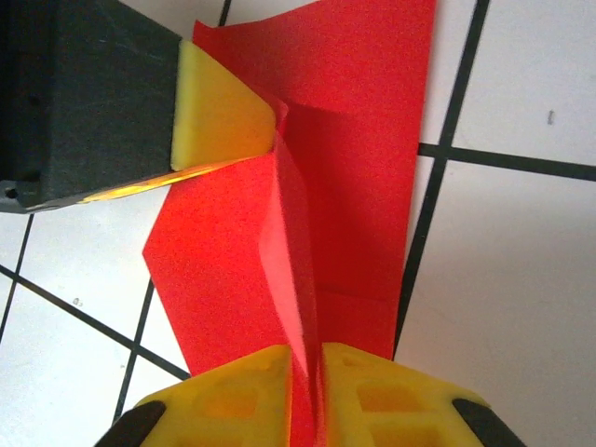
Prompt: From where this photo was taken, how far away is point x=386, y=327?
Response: About 11.0 centimetres

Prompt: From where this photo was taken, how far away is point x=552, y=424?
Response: About 9.0 centimetres

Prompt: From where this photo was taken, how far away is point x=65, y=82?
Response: About 9.1 centimetres

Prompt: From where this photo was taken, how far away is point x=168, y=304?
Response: About 14.9 centimetres

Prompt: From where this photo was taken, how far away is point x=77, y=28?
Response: About 8.9 centimetres

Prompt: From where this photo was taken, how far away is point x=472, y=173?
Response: About 10.5 centimetres

